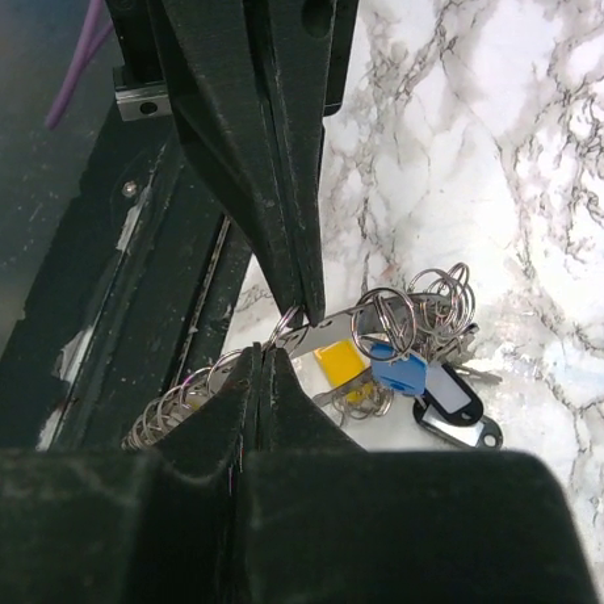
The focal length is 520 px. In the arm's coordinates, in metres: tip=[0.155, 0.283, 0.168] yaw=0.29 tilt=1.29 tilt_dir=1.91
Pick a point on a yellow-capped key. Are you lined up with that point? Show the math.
Yellow-capped key: at (340, 361)
Spot straight below the gripper: (326, 436)
Gap right in the picture ≈ 0.011 m
Gap up in the picture ≈ 0.041 m
Picture right, in the arm's axes = (cos(yaw), sin(yaw)) = (cos(0.29), sin(0.29)) = (0.958, 0.286)
Picture up, in the arm's axes = (-sin(yaw), cos(yaw)) = (-0.286, 0.958)
Move = gap right * picture right + gap up * picture up = 0.011 * (0.958, 0.286) + 0.041 * (-0.286, 0.958) = (-0.001, 0.042) m
Goal = tip + move = (0.155, 0.283) + (-0.001, 0.042) = (0.154, 0.325) m
Length of the move = sqrt((-0.001)^2 + 0.042^2) = 0.042 m
Lined up (within 0.02 m)? 0.042 >= 0.02, so no
